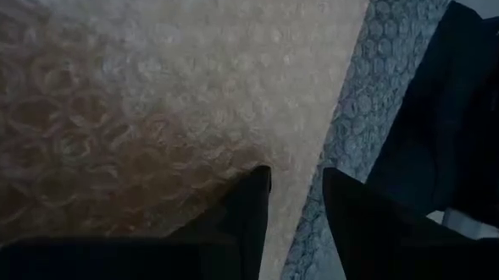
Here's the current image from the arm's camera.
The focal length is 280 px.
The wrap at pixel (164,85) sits 6.0 cm from the gripper's fingertips.
